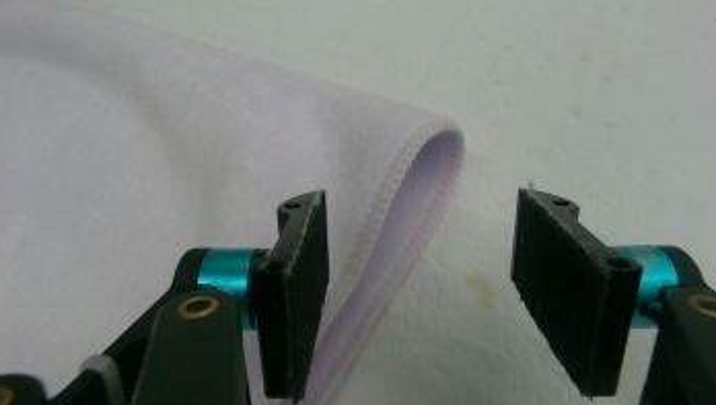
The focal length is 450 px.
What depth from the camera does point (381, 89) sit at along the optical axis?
178mm

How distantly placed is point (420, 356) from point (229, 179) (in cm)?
9.3

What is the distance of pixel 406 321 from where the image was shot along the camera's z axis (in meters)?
0.123

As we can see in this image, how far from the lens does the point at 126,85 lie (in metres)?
0.208

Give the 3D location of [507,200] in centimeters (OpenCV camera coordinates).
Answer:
(4.7, -0.1, 13.9)

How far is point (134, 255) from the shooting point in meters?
0.153

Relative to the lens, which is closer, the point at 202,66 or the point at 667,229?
the point at 667,229

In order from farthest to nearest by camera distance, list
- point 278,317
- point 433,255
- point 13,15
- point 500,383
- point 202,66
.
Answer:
point 13,15, point 202,66, point 433,255, point 500,383, point 278,317

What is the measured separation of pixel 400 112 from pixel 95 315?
0.116 metres

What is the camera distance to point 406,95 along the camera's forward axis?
173 mm

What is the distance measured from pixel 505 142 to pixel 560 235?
8.2 centimetres

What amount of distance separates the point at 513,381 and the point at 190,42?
0.193m

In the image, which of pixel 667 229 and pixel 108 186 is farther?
pixel 108 186

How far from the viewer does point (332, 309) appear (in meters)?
0.126

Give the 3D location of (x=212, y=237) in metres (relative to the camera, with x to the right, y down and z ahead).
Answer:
(-0.047, 0.011, 0.148)

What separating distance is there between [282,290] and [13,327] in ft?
0.411

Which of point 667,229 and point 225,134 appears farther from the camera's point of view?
point 225,134

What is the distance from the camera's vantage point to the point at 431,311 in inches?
4.85

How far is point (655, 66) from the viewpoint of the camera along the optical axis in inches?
6.30

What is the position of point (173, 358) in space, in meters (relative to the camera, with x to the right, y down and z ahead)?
(-0.024, 0.020, 0.058)

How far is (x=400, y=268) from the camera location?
13.2 cm

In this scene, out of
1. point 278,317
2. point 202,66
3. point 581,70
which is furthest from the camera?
point 202,66

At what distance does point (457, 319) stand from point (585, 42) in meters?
0.126
